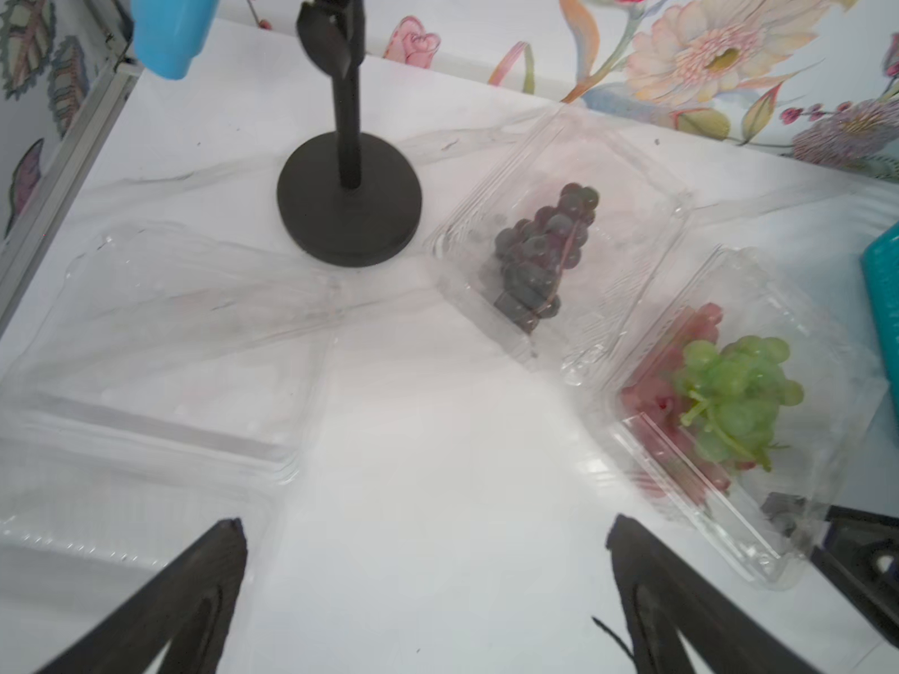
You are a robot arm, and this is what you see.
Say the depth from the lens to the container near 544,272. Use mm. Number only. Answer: 237
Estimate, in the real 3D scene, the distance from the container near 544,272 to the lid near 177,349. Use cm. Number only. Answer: 24.2
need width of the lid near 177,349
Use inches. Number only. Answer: 7.0
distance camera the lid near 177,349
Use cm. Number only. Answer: 24.8
